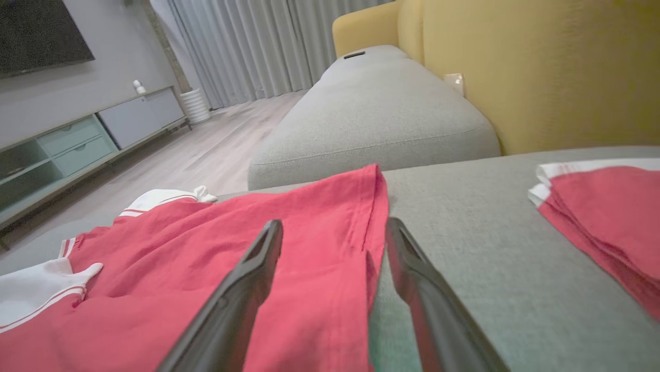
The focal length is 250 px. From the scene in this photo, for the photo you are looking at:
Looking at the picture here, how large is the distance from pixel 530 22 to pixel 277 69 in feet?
11.80

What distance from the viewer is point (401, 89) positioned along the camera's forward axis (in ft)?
2.35

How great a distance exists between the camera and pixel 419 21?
1263 mm

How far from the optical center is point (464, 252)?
18.2 centimetres

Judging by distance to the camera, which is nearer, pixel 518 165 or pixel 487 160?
pixel 518 165

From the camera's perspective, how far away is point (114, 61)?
7.818 feet

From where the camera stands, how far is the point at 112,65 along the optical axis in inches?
92.53

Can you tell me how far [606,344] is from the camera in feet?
0.39

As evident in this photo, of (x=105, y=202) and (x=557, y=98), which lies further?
(x=105, y=202)

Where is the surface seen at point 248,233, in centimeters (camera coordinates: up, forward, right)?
(-2.6, 24.3, -7.8)

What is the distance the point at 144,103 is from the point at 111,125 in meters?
0.45

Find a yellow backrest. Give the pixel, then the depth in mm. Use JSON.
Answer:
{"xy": [541, 73], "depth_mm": 375}

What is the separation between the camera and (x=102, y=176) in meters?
2.11

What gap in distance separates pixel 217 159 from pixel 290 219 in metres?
1.72

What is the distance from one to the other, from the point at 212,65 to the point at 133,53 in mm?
1073

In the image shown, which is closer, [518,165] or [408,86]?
[518,165]

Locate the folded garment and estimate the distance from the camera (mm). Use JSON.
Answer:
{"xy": [603, 207], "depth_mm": 165}

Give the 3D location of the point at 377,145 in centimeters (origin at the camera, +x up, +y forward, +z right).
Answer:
(12.1, 50.7, 9.4)

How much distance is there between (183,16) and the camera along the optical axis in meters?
3.19
